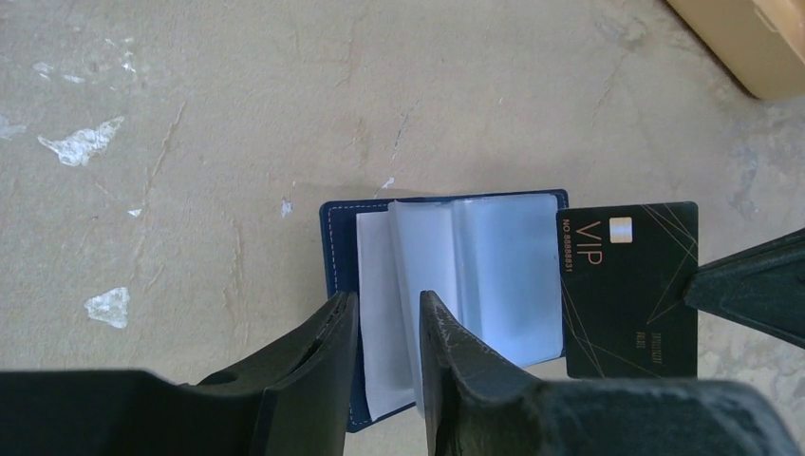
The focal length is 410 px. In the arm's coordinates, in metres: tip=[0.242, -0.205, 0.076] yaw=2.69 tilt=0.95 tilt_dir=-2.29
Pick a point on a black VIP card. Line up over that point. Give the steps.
Black VIP card: pixel (627, 244)
Spot straight below the gripper: (348, 288)
Gap right in the image ≈ 0.104 m
Gap up in the image ≈ 0.022 m
Image right, in the arm's axes = (cos(yaw), sin(yaw)) = (cos(2.69), sin(2.69)) = (-0.900, 0.436)
Image up, in the arm's axes = (-sin(yaw), cos(yaw)) = (-0.436, -0.900)
Move = gap right × image right + gap up × image up = 0.104 × (-0.900, 0.436) + 0.022 × (-0.436, -0.900) = (-0.103, 0.026) m
Goal = tip + move = (0.242, -0.205) + (-0.103, 0.026) = (0.139, -0.179) m
Length of the move = √((-0.103)² + 0.026²) = 0.106 m
Lined up to begin with (within 0.02 m)? 0.106 ≥ 0.02, so no
